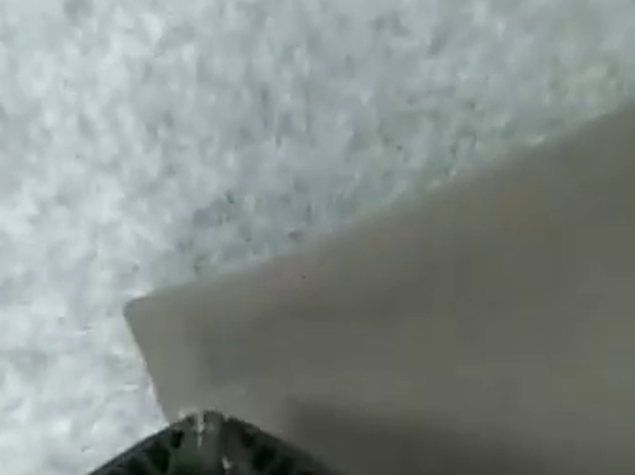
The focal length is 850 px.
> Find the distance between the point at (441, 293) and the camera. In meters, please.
Looks like 0.139 m.
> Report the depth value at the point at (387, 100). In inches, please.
Somewhere near 5.7 in.
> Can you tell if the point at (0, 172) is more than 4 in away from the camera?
Yes.
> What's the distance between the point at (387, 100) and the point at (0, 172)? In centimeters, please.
About 6.5 cm apart.
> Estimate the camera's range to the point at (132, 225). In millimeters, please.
142 mm from the camera.
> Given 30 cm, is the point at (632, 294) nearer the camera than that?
Yes.
